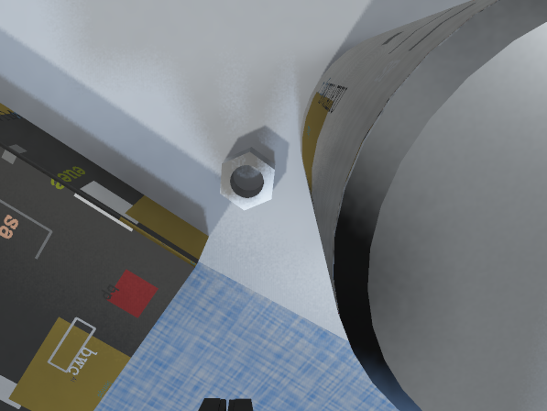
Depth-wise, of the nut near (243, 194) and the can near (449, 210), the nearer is the can.
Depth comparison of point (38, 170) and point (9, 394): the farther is point (9, 394).
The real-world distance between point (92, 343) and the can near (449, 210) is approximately 5.8 inches.
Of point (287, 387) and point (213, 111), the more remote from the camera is point (287, 387).
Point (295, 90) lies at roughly 6.1 inches from the camera.
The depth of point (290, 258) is 6.9 inches.
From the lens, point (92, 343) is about 6.2 inches away.
